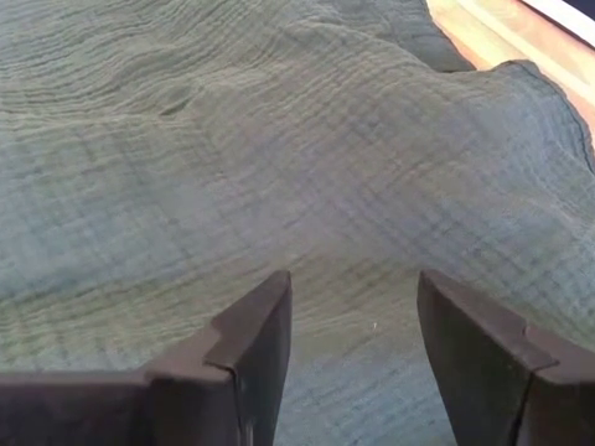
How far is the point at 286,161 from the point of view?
0.215 m

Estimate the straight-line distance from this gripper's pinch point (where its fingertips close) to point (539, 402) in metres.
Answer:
0.054

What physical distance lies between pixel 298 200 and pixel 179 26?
0.579 ft

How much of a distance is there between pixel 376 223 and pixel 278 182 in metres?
0.055

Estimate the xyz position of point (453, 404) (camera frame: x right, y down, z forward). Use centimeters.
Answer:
(3.6, 4.1, 9.0)

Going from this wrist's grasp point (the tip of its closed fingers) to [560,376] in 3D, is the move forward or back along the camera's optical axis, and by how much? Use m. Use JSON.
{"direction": "back", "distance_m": 0.054}

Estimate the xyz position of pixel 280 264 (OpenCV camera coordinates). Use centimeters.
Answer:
(-0.8, 1.9, 19.0)

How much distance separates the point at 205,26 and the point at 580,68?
0.268m

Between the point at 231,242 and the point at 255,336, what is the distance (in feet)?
0.424

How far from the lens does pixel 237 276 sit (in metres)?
0.188

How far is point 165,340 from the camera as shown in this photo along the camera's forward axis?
168mm

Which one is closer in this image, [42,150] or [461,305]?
[461,305]

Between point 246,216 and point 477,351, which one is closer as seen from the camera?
point 477,351

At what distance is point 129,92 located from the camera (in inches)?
9.96

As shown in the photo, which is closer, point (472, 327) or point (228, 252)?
point (472, 327)

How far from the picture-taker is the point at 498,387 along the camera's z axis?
0.226 feet

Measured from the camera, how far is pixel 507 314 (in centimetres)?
7.5

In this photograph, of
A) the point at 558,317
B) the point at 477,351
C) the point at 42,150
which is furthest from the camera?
the point at 42,150

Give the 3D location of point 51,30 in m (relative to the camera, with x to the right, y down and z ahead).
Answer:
(-0.169, -0.133, 0.288)

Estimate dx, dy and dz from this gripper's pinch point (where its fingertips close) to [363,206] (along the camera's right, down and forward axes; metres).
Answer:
(0.015, -0.027, 0.089)

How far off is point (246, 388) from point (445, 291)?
0.051 m

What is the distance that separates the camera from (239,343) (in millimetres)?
66

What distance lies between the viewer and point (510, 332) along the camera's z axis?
0.223 ft

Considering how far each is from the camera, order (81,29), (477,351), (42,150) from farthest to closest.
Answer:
1. (81,29)
2. (42,150)
3. (477,351)

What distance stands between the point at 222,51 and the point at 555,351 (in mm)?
269

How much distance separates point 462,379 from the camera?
81 millimetres

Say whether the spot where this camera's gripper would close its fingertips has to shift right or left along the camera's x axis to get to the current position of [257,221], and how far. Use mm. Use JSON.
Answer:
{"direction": "left", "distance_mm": 37}
